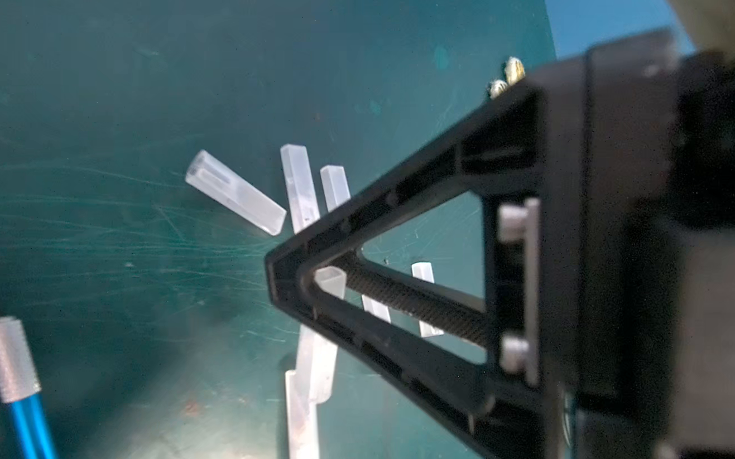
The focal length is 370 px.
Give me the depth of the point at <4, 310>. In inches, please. 3.7 in
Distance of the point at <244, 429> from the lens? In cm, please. 13.4 cm
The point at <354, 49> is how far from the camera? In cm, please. 20.3 cm
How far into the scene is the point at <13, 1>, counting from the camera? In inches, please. 4.2 in
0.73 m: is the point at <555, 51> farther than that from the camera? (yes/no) no
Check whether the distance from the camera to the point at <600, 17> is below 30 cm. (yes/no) no
